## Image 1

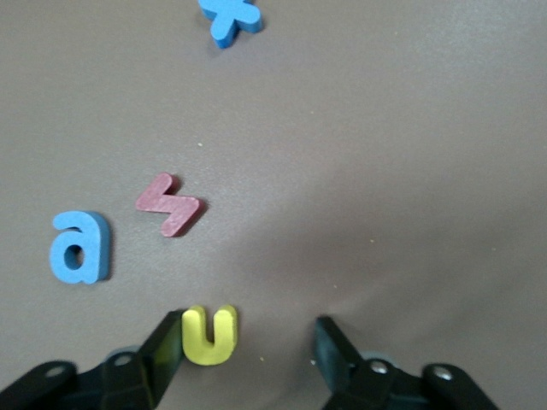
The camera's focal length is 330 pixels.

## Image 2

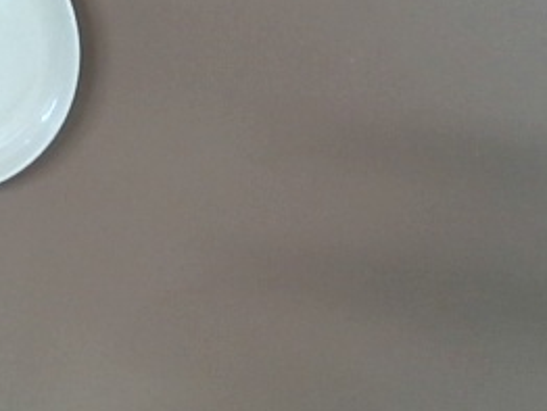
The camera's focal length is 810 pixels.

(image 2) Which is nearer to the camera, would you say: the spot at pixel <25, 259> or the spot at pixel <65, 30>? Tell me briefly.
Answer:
the spot at pixel <65, 30>
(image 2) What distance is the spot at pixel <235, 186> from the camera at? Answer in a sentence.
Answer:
I'd estimate 0.559 metres.
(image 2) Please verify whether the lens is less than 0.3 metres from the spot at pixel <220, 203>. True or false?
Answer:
false
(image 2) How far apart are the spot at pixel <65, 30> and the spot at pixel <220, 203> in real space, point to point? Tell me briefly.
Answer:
Somewhere around 0.159 metres.
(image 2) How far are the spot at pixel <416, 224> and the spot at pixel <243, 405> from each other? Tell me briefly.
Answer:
Close to 0.190 metres.
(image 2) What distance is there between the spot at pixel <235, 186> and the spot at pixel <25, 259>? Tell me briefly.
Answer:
Roughly 0.159 metres in a straight line.
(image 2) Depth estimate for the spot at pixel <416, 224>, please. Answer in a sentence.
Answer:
The spot at pixel <416, 224> sits about 0.581 metres away.
